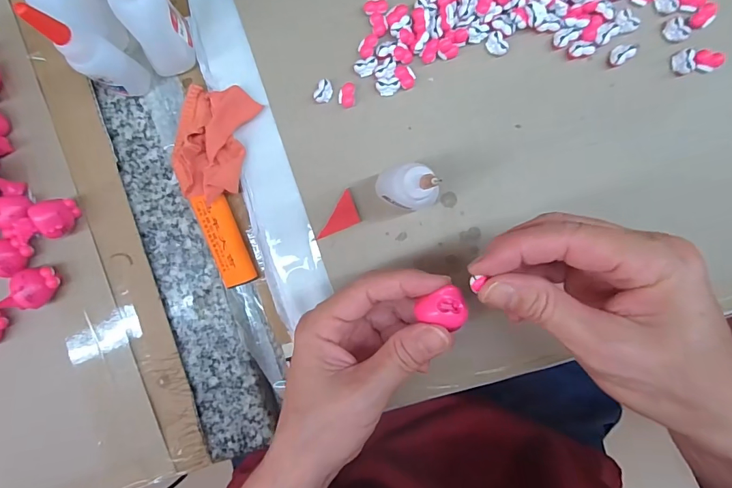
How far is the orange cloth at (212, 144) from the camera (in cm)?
26.8
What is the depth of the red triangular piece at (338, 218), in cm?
27.0
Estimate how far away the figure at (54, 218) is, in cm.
27.0
